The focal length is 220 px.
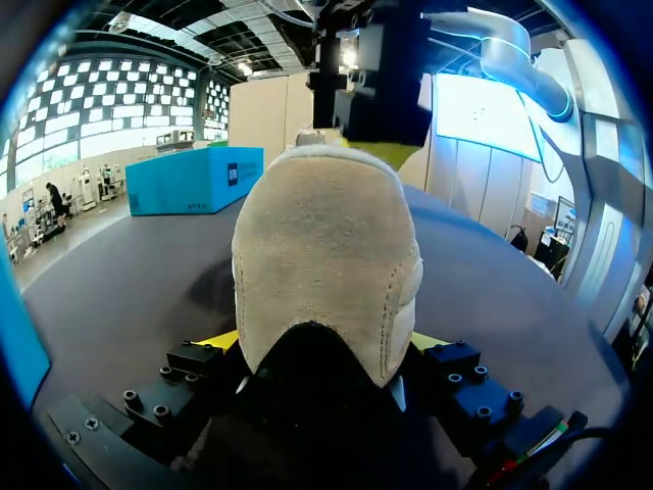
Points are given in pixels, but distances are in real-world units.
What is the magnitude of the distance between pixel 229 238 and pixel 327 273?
273 mm

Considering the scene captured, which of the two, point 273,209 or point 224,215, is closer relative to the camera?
point 273,209

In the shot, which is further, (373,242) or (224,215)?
(224,215)

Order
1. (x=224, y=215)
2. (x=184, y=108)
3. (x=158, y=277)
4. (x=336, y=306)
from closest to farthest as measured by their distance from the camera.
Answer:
(x=336, y=306) < (x=158, y=277) < (x=224, y=215) < (x=184, y=108)

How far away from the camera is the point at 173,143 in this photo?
9.116ft

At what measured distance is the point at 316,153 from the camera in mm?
66

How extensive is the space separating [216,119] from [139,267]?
621.4 cm

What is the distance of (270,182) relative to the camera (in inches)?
2.63

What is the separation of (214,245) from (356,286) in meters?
0.264

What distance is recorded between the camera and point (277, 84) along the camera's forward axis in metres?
1.961

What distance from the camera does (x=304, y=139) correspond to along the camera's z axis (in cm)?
171.3

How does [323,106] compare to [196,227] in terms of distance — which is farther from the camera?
[196,227]

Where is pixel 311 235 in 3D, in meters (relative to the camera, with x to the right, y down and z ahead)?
(-0.004, -0.005, 0.066)

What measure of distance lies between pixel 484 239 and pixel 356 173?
427 millimetres

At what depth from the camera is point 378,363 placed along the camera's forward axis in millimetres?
66

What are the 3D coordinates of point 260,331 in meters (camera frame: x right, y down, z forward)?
(-0.022, 0.028, 0.069)

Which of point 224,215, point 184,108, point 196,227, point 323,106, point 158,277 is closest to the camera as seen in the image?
point 323,106

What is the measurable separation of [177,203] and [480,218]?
8.959ft

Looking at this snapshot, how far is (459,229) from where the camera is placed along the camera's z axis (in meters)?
0.396

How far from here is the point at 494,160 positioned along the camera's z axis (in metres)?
1.726

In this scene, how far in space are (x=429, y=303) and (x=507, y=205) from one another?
9.110ft

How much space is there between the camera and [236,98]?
6.885ft

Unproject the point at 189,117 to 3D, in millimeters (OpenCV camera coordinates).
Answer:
(-3493, -3404, 3963)
